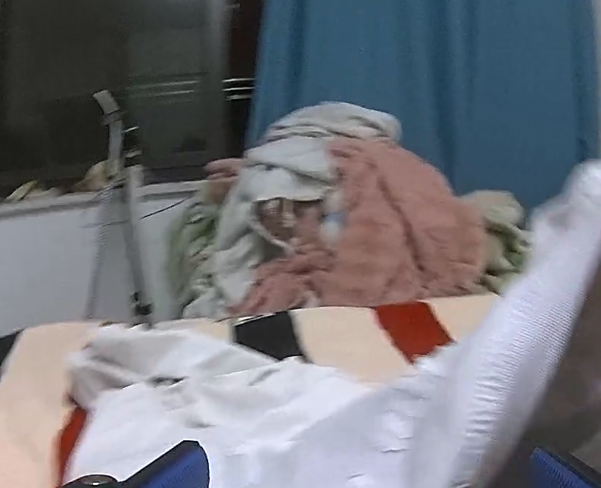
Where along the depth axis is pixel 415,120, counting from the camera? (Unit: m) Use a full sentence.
Relative to the camera, pixel 415,120 sits at a depth of 1.95 metres.
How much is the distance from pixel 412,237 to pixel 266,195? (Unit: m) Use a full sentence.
The distance of pixel 412,237 from pixel 266,195 is about 0.38 metres.
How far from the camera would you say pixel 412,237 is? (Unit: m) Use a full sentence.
The camera is separated from pixel 412,237 by 1.36 metres.
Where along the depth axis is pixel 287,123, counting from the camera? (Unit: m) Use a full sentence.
From where the picture was taken, pixel 287,123 is about 1.66 metres away.
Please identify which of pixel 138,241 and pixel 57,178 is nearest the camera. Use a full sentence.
Of pixel 57,178 and pixel 138,241, the one nearer the lens is pixel 138,241.
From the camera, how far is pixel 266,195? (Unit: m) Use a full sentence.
The scene depth at pixel 266,195 is 1.40 metres.
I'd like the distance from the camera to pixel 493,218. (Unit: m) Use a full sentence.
The distance between the camera and pixel 493,218 comes out to 1.53 metres.
